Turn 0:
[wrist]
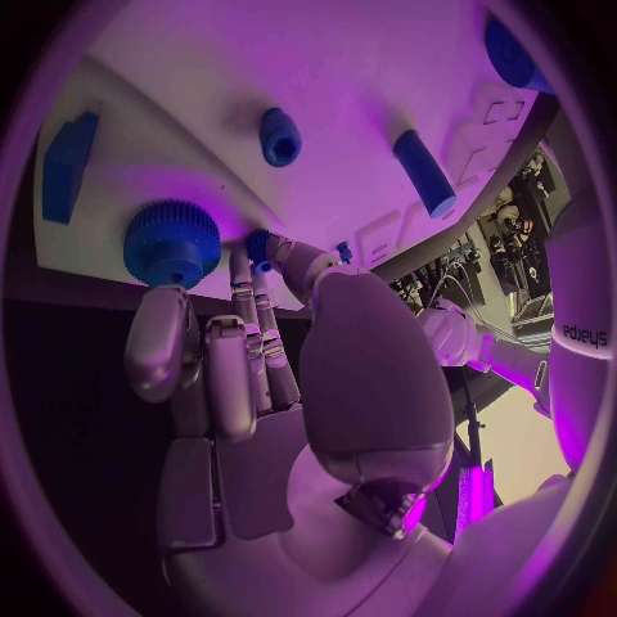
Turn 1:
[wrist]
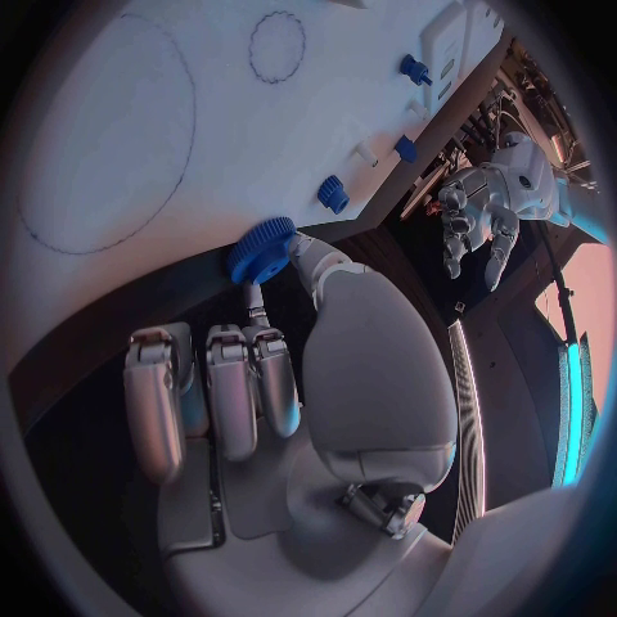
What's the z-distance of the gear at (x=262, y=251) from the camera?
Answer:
12.4cm.
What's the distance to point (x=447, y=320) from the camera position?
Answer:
212.6cm.
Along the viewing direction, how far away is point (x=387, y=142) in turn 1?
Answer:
13.6cm.
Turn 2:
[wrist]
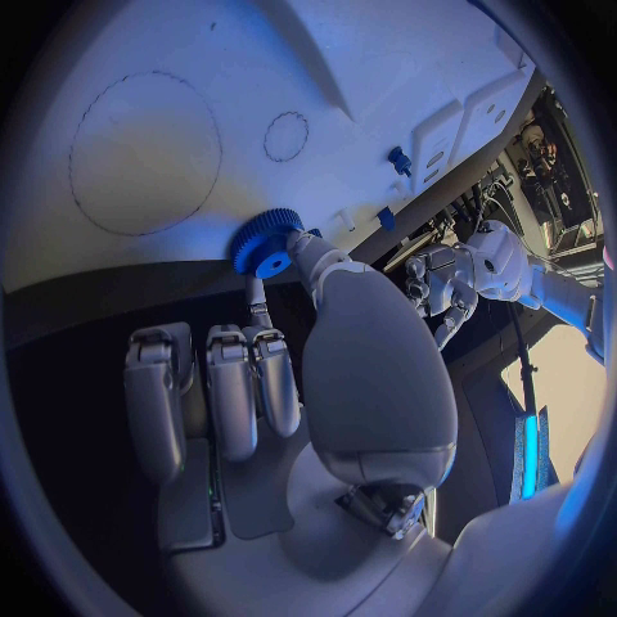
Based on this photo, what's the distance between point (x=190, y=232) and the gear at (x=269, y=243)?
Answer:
5.2cm.
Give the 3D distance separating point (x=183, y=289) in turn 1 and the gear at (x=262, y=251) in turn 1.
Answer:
6.2cm.
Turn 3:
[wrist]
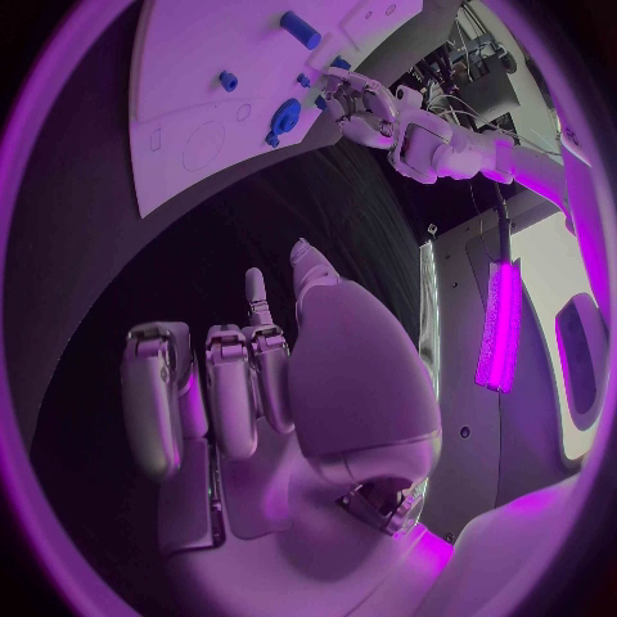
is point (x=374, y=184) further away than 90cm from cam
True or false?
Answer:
True.
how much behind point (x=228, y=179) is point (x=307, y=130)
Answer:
6.3cm.
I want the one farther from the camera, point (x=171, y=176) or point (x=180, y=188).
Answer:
Point (x=180, y=188).
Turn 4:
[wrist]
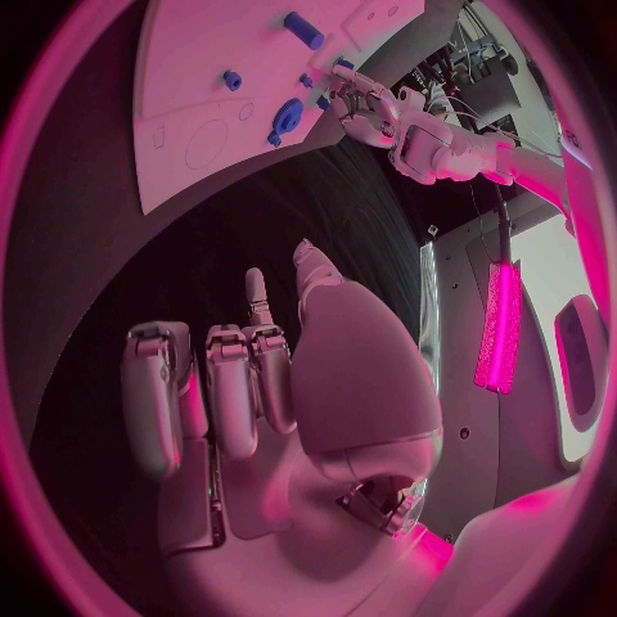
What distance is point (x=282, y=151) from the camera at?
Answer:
34.4cm.
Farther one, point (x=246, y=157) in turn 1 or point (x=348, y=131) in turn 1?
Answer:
Point (x=348, y=131) in turn 1.
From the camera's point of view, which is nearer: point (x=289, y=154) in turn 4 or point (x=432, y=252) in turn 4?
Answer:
Point (x=289, y=154) in turn 4.
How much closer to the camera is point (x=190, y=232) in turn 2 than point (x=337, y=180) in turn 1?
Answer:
4.4cm.
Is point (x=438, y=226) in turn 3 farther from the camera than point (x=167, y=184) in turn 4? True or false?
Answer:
True.
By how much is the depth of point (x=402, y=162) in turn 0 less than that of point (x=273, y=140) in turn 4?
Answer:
18.0cm.
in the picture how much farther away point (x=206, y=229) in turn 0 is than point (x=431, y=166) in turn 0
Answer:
2.2cm.
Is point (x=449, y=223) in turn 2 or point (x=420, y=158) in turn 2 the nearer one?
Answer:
Point (x=420, y=158) in turn 2.
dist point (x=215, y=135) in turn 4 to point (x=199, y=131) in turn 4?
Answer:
2.8cm.
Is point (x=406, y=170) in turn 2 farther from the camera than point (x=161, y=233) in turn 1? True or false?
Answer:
True.
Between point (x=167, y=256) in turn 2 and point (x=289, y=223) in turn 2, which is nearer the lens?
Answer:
Point (x=167, y=256) in turn 2.
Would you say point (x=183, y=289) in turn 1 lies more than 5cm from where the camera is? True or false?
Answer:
True.
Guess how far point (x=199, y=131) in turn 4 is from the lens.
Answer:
13.2cm.
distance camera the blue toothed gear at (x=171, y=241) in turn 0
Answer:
7.4cm.
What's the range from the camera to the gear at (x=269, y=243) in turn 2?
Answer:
11.6cm.
